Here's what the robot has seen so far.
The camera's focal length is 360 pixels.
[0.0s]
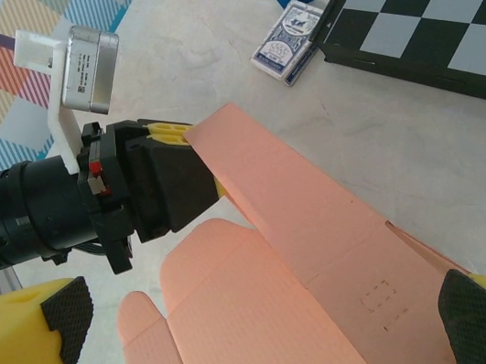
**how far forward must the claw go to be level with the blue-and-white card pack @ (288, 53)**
34 centimetres.

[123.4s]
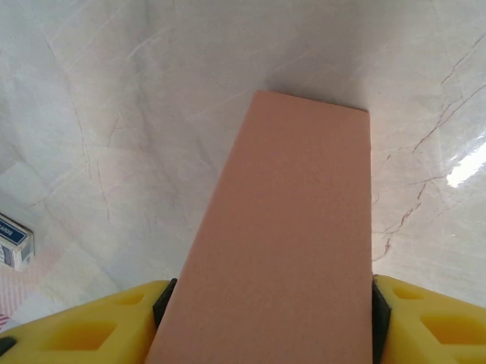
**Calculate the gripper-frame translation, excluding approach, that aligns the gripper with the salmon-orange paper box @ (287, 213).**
1 centimetre right, 2 centimetres up.

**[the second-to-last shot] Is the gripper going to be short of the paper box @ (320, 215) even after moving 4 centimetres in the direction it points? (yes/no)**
Yes.

